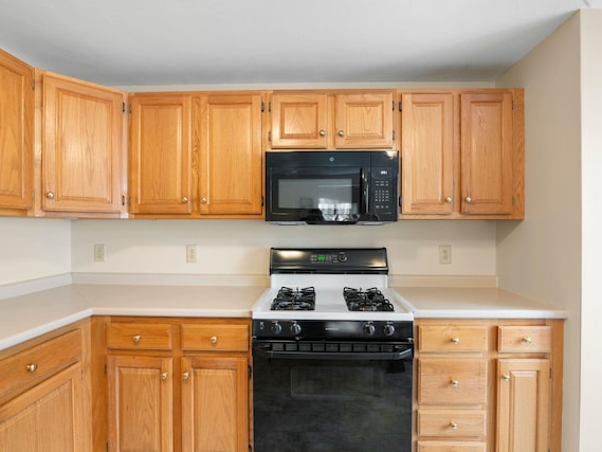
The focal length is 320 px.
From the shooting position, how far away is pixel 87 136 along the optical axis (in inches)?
71.1

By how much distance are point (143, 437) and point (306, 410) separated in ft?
2.80

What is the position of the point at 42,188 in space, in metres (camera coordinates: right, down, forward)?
(-1.34, -0.19, 1.68)

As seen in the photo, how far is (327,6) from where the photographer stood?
4.69 feet

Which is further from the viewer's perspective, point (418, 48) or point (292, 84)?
point (292, 84)

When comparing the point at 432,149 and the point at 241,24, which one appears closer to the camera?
the point at 241,24

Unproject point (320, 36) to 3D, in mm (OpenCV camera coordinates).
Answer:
(101, -982, 1638)

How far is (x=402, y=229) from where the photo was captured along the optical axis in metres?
2.16

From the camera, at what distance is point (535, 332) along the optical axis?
4.99 ft

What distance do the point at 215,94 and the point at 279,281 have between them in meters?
1.23

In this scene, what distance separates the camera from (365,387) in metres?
1.53

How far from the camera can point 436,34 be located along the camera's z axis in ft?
5.28

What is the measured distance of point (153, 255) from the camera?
2264 millimetres

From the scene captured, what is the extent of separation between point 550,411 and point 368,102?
6.13 ft

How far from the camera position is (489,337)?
1.55 metres

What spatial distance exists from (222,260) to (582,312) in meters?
2.01

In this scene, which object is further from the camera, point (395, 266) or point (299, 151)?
point (395, 266)

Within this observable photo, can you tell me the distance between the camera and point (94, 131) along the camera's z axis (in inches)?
71.9

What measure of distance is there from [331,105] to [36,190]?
164 cm

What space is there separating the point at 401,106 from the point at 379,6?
573mm

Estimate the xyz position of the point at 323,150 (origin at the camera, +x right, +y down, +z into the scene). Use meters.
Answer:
(0.13, -0.44, 1.86)
